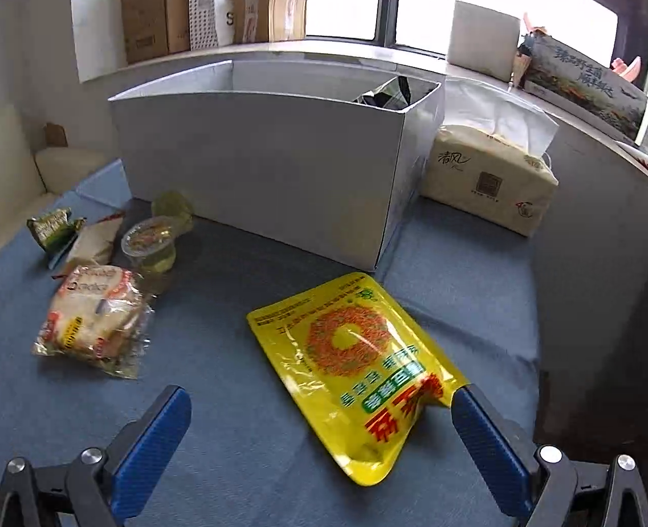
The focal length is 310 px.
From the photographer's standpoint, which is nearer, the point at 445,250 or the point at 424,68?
the point at 445,250

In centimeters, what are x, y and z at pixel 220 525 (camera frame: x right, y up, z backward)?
(-4.9, -12.1, -10.3)

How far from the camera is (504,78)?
55.2 centimetres

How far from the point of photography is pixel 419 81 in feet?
0.980

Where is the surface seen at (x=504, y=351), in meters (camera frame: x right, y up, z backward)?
(0.126, -0.057, -0.185)

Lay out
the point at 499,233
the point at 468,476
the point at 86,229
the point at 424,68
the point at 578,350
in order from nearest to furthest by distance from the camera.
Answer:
the point at 468,476 < the point at 86,229 < the point at 499,233 < the point at 424,68 < the point at 578,350

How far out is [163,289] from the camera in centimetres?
21.1

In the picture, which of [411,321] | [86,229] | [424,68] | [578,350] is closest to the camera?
[411,321]

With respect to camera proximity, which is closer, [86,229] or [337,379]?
[337,379]

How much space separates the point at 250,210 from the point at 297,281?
7.2 centimetres

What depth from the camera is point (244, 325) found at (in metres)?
0.193

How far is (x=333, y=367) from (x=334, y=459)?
50 millimetres

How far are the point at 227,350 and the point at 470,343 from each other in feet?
0.517

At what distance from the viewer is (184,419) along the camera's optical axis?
94 millimetres

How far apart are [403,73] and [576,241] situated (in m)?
0.351

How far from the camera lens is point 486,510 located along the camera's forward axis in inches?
4.29

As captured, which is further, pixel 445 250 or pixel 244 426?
pixel 445 250

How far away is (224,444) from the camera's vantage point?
135mm

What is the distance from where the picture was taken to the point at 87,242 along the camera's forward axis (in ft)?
0.731

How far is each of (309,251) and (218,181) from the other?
0.094 m

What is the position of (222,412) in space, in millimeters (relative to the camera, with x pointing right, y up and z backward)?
(-55, -79, -149)

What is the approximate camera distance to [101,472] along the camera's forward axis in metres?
0.051

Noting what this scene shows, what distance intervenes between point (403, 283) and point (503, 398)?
0.109 metres
